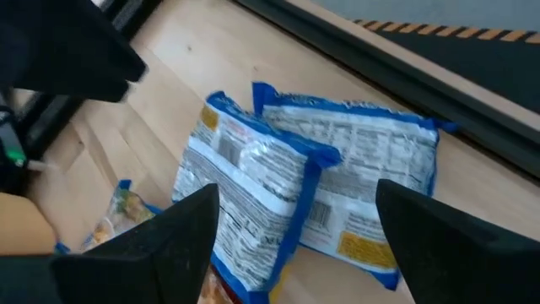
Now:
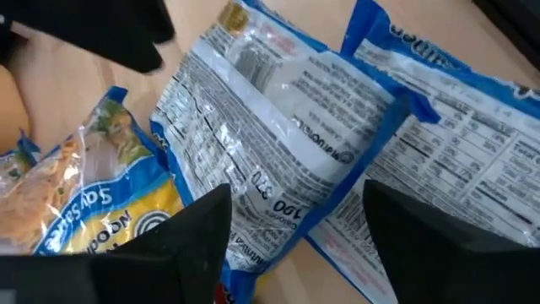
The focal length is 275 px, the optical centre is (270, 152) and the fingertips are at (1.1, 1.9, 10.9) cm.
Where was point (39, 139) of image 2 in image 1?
[65, 243]
